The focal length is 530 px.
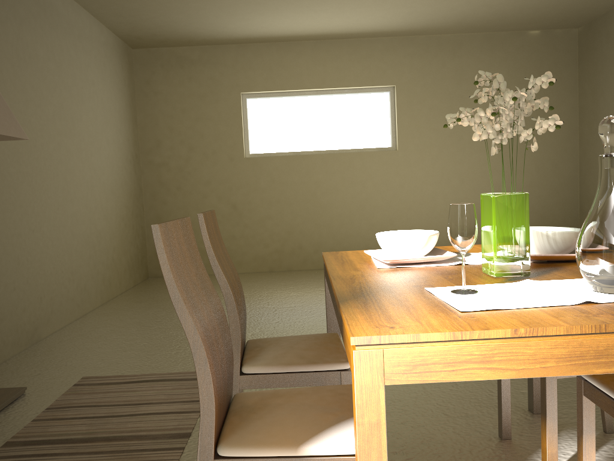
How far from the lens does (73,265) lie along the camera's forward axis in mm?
4813

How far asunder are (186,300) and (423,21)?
5.93 m

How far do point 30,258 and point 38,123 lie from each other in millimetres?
1100

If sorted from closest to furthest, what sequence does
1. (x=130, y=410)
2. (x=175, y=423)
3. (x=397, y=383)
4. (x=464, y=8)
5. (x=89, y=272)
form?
(x=397, y=383), (x=175, y=423), (x=130, y=410), (x=89, y=272), (x=464, y=8)

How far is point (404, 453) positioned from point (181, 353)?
1.95 metres

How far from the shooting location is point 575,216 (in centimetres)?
711

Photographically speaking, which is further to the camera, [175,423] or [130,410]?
[130,410]

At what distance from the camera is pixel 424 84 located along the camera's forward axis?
696 cm

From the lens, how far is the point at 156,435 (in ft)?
7.91

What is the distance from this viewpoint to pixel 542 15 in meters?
6.32

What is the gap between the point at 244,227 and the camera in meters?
7.07

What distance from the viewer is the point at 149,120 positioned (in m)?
6.96

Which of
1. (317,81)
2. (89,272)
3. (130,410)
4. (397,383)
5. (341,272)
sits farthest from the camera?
(317,81)

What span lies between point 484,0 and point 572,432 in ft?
15.8

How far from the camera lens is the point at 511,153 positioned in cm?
704

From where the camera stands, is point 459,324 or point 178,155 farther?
point 178,155

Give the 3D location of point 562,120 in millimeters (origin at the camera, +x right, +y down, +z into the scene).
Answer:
(3364, -1451, 7011)

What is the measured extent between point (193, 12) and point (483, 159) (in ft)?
13.3

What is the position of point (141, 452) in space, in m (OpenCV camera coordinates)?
(-0.70, 0.94, 2.26)

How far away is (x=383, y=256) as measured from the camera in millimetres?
2072

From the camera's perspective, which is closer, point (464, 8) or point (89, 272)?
point (89, 272)

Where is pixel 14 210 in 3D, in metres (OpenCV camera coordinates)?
(-2.13, -0.14, 3.87)

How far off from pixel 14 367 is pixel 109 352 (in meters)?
0.59
